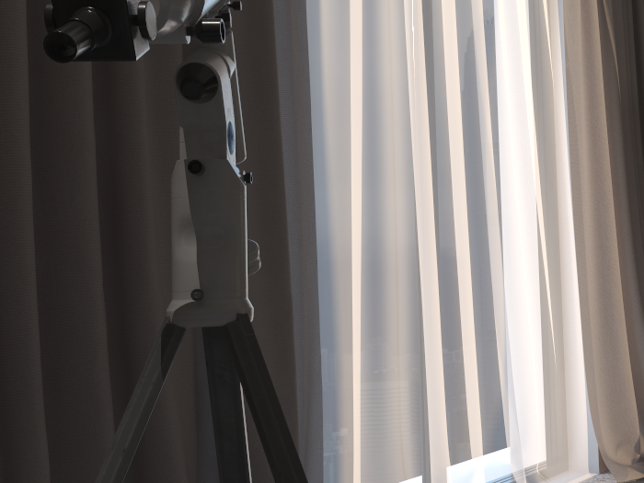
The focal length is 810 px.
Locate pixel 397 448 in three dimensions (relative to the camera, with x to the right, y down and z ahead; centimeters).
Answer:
(21, 57, 224)

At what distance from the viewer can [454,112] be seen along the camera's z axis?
97.3 inches

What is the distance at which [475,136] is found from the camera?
2613mm

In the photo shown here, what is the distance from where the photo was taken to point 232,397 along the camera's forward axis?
1100 mm

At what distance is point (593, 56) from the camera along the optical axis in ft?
10.5

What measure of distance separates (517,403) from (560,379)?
0.34 metres

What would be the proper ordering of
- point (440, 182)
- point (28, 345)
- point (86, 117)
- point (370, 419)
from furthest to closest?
point (440, 182), point (370, 419), point (86, 117), point (28, 345)

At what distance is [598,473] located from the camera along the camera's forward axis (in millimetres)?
3228

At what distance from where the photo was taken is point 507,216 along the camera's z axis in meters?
2.74

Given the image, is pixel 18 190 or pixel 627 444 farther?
pixel 627 444

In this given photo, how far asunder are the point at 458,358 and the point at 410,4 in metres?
1.07

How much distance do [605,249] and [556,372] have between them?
1.87ft

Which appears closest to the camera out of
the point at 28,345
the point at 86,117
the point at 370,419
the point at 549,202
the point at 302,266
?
the point at 28,345

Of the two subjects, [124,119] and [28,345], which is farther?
[124,119]

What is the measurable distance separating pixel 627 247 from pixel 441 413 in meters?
1.32

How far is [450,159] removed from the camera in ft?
8.08

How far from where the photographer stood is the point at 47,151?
1536mm

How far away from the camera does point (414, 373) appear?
7.65 feet

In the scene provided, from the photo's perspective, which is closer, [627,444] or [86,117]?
[86,117]

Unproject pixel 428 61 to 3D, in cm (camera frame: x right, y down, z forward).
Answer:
(33, -56, 249)

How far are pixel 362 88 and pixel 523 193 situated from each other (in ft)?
2.82

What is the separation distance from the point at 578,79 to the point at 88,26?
279 centimetres

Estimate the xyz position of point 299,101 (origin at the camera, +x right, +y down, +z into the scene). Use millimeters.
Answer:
(-51, -333, 1969)
